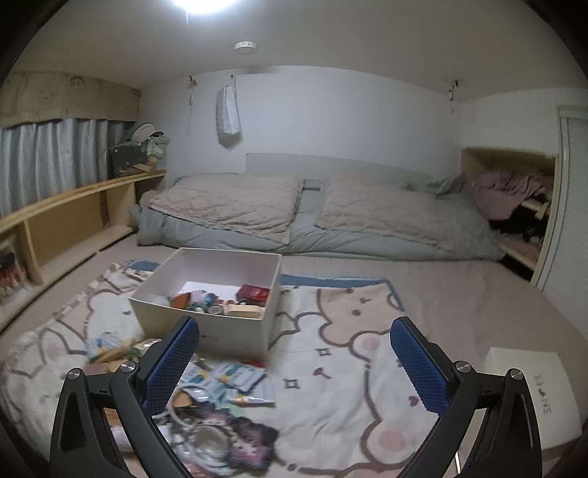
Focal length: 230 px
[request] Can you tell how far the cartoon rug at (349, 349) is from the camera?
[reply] ~0.445 meters
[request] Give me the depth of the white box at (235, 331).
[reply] ~0.383 meters
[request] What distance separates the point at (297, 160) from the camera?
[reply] ~1.222 meters
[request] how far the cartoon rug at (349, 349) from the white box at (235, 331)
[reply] ~0.241 meters
